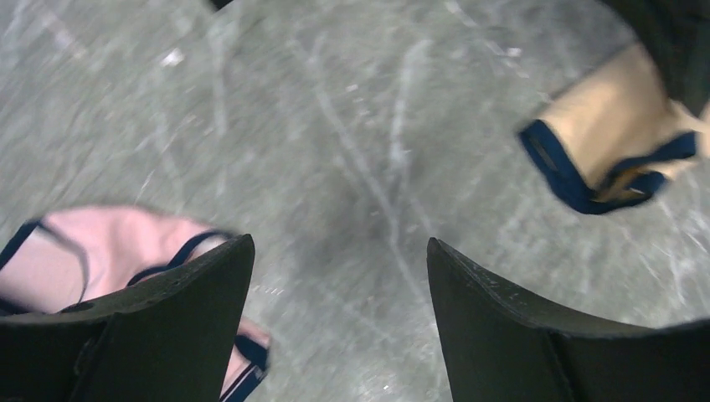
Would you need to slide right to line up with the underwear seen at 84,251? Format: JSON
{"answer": false}
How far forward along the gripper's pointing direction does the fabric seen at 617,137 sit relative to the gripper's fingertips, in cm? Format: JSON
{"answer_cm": 12.2}
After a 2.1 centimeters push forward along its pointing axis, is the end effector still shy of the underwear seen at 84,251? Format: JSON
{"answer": true}
